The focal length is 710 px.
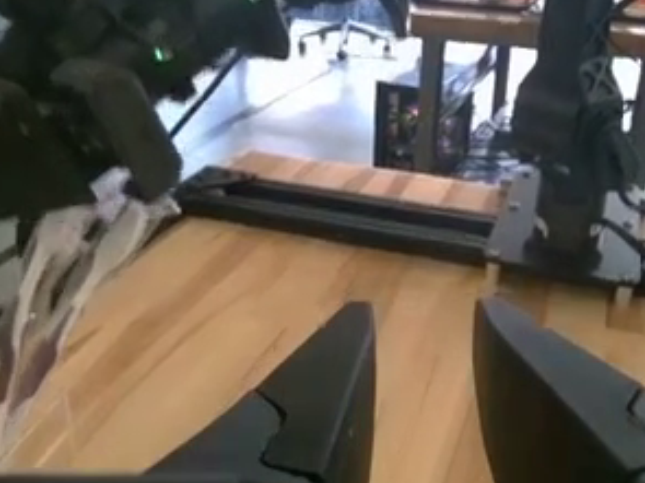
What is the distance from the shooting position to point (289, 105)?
374.5cm

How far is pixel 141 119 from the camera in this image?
0.260m

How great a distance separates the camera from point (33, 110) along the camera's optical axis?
10.91 inches

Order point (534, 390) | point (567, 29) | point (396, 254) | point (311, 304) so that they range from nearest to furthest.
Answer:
point (534, 390) → point (567, 29) → point (311, 304) → point (396, 254)

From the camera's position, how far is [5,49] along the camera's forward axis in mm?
302

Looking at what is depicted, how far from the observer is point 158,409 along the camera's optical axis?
45.4 cm

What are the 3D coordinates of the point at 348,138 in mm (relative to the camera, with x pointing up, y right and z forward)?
(482, 128, 3298)

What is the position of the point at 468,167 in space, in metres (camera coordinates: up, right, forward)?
(0.269, 0.531, 2.520)

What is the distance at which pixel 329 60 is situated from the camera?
4.577m

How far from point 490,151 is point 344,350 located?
2619mm

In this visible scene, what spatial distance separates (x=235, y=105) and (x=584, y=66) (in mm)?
3369

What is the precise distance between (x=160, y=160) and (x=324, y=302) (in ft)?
1.026

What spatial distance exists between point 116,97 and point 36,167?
2.18 inches

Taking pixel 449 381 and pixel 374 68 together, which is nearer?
pixel 449 381

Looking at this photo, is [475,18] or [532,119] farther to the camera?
[475,18]

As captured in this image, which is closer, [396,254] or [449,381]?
[449,381]

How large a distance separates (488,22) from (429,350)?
1.366 m

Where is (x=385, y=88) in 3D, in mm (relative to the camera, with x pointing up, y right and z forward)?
(519, 218, 2371)

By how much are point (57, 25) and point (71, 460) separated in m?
0.250

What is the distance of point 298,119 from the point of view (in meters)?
3.567

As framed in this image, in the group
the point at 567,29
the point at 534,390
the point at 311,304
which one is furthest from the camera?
the point at 311,304

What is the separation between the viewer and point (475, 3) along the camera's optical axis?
182.1cm

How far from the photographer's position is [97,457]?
41.9 centimetres
